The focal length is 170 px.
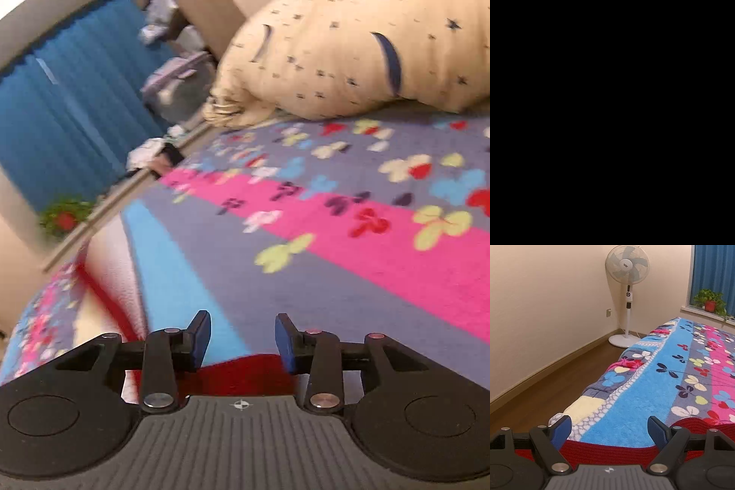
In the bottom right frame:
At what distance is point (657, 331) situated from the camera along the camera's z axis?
866mm

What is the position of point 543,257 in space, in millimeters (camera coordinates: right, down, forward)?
(-464, -761, 888)

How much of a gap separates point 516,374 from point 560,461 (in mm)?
1151

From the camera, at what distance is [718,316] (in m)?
1.523

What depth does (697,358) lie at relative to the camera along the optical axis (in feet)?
1.970

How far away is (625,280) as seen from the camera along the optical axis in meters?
1.560

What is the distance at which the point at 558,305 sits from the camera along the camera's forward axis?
1.186m

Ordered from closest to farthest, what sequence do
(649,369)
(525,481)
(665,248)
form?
(525,481) → (649,369) → (665,248)

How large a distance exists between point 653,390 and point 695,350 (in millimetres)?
405

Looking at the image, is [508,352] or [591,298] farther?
[591,298]

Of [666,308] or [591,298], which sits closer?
[591,298]

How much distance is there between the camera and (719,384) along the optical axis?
0.455 metres

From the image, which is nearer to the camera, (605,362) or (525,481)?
(525,481)

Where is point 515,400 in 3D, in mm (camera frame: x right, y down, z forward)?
(-680, 223, 1008)

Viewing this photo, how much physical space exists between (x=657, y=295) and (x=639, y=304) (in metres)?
0.239

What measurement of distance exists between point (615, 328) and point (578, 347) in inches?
27.62

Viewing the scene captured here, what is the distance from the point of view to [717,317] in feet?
4.956

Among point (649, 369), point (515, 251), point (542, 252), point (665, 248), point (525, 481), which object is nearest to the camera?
point (525, 481)

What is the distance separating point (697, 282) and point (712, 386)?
85.66 inches

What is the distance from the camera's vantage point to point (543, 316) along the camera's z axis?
109.9 centimetres

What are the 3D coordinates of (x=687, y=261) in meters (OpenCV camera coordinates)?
(0.807, -1.159, 1.417)

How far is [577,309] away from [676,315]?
109.4cm

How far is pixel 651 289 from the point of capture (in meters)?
1.722
